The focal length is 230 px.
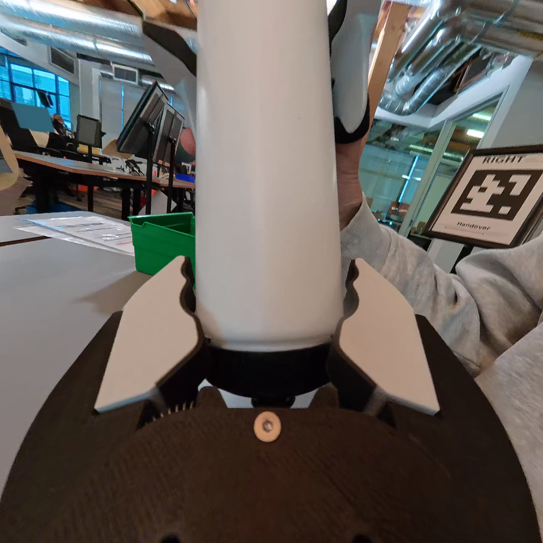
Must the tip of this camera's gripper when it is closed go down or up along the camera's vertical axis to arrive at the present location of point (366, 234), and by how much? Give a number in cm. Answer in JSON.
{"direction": "up", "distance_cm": 2.7}

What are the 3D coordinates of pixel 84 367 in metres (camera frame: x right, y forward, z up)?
(-0.054, 0.066, -0.028)

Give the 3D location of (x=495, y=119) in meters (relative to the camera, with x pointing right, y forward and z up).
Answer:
(2.291, 2.331, 1.556)

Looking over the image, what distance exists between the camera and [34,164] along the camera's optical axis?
1.947m

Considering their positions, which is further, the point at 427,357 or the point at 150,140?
the point at 150,140

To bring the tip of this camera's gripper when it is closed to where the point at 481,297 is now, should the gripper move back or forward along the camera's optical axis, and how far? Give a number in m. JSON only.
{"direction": "forward", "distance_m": 0.128}

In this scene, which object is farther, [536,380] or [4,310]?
[4,310]

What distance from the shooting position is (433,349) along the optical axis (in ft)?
0.235

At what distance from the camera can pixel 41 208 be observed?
6.529ft

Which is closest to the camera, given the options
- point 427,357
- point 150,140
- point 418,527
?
point 418,527

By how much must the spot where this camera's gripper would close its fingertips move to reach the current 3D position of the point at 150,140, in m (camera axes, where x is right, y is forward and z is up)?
(-0.554, 0.905, 0.594)

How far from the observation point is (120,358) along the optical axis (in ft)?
0.226

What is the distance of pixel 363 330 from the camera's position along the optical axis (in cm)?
7.8

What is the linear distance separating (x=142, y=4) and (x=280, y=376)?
6139 millimetres

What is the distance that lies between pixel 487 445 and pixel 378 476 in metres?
0.028

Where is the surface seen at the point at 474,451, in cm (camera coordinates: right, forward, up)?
(4.4, 4.9, -3.9)

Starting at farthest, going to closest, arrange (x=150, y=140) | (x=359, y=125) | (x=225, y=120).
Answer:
(x=150, y=140) > (x=359, y=125) > (x=225, y=120)

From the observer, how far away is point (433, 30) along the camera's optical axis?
1.916 m

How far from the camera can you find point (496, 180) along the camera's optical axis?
67.1 cm

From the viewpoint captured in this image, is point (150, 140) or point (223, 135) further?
point (150, 140)

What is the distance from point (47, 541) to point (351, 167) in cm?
21.6

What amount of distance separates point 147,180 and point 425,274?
1.243m

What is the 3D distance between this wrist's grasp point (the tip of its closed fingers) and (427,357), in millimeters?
96

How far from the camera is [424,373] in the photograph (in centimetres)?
6.5

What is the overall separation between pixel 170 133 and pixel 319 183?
1573mm

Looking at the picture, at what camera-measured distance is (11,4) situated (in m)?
3.889

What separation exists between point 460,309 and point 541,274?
8.0 centimetres
